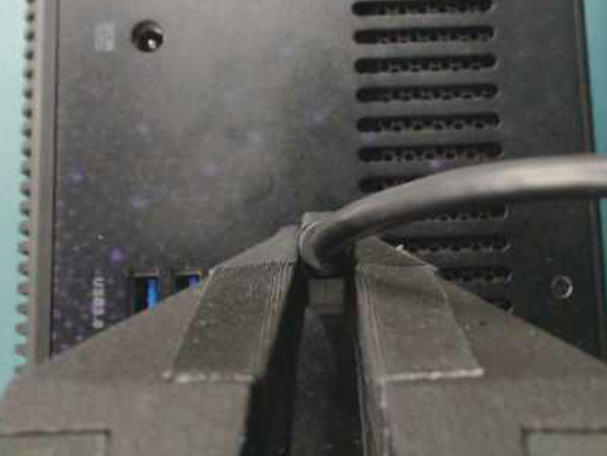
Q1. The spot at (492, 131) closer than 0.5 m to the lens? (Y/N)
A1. Y.

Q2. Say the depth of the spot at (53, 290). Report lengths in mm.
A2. 200 mm.

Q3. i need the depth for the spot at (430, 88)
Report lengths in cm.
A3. 21.3 cm.

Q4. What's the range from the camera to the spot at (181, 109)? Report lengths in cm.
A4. 20.9 cm.

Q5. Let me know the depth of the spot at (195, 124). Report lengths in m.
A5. 0.208 m.

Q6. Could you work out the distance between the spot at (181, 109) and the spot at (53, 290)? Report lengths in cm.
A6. 4.8 cm.

